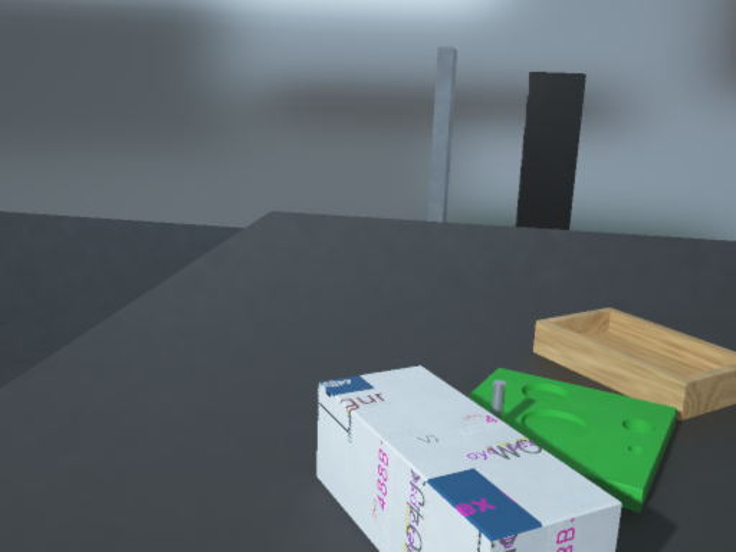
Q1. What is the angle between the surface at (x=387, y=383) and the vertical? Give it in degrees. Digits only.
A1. 90

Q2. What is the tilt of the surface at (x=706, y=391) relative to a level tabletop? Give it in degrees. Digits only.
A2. 90

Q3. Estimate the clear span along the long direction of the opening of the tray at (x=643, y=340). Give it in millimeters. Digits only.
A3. 97

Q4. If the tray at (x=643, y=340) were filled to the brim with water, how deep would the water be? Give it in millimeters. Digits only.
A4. 14

